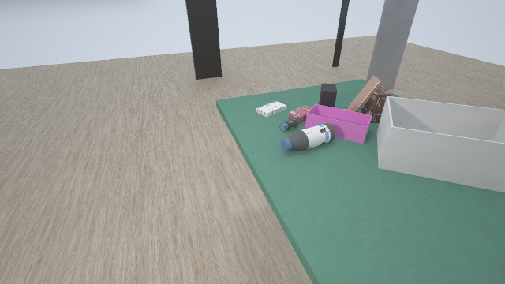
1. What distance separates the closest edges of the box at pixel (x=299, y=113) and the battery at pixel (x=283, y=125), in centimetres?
1.9
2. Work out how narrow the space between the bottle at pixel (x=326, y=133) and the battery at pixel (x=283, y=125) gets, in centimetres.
5.9
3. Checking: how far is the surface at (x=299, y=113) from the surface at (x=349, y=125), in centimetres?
15.8
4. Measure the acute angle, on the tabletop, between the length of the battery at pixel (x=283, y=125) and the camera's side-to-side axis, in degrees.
33
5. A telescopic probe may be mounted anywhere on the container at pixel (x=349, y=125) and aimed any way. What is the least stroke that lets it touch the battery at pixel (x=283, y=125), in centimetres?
2.0
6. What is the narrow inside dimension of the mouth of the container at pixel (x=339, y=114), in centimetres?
7.1
